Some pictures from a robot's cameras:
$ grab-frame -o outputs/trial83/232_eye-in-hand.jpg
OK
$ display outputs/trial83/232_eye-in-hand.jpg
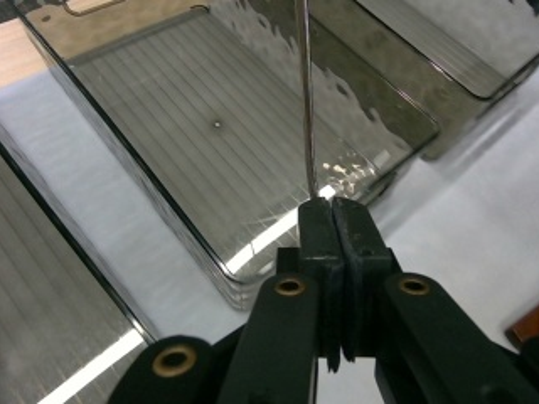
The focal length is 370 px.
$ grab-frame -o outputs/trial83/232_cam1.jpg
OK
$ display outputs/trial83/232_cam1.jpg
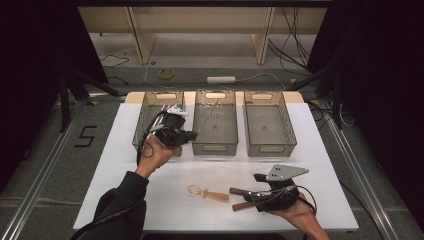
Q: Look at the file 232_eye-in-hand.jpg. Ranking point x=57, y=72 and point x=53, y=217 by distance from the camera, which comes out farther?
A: point x=57, y=72
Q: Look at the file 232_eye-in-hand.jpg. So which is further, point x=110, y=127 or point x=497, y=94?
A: point x=497, y=94
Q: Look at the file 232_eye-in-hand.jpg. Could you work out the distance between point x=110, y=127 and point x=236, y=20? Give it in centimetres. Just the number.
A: 19.2
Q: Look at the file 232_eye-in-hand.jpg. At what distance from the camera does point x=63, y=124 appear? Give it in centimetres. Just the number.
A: 28.5
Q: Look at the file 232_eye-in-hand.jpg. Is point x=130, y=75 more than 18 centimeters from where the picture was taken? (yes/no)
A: yes
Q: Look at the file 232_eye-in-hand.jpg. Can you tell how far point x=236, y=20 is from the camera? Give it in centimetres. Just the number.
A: 33.2
